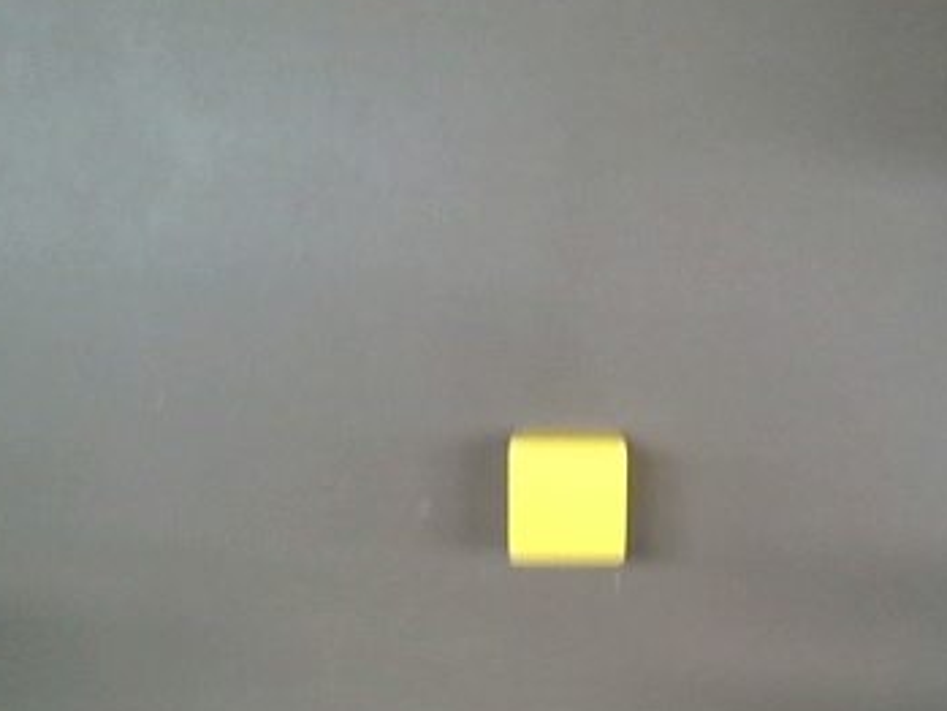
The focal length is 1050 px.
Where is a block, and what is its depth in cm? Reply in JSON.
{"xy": [565, 476], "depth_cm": 44.4}
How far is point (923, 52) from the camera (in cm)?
46.9
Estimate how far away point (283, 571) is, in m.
0.493
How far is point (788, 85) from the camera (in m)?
0.470
